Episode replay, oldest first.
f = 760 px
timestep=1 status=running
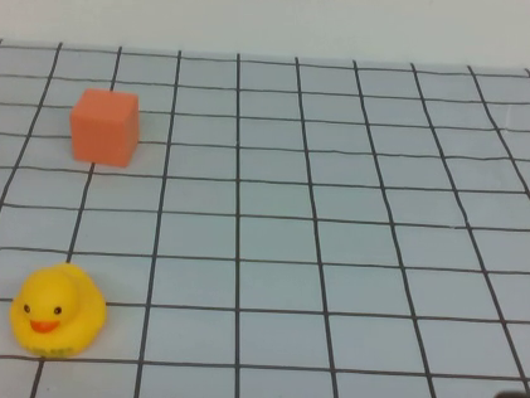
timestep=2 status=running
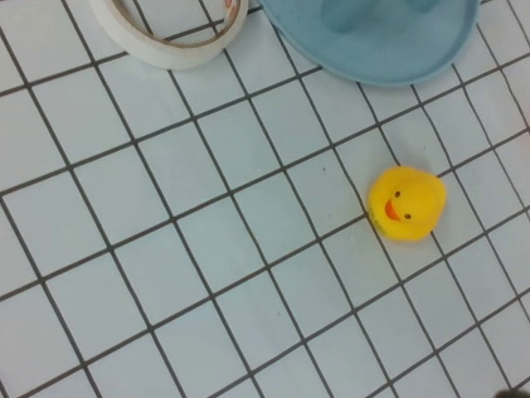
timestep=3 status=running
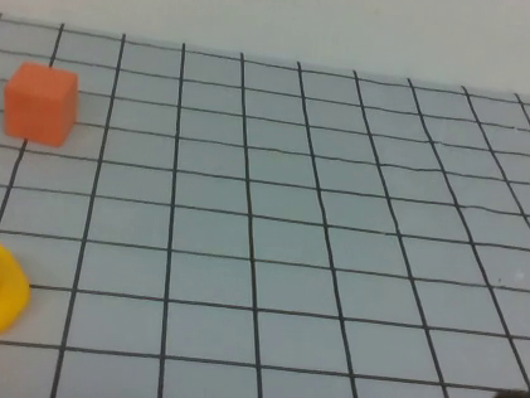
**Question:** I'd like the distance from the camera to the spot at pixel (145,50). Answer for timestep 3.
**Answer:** Approximately 0.626 meters.

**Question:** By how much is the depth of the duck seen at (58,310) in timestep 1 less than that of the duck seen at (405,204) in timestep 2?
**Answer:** 0.094 meters.

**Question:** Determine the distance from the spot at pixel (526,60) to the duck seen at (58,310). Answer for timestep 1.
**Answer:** Approximately 0.482 meters.

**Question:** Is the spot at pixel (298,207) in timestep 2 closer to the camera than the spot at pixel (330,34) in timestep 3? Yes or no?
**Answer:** Yes.

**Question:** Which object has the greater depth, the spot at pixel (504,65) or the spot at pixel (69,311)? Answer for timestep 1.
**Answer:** The spot at pixel (504,65).

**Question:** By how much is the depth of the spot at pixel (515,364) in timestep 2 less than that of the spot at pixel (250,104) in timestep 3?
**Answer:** 0.083 meters.

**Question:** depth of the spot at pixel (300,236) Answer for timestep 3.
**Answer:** Approximately 0.476 meters.

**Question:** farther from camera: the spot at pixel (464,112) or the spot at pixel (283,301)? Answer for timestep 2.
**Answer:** The spot at pixel (464,112).

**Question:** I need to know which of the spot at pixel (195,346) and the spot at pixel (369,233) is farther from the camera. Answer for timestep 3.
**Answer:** The spot at pixel (369,233).

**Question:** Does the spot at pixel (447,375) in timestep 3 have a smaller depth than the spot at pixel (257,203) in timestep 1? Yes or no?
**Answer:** Yes.

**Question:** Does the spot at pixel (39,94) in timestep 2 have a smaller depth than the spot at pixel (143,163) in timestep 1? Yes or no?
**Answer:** Yes.

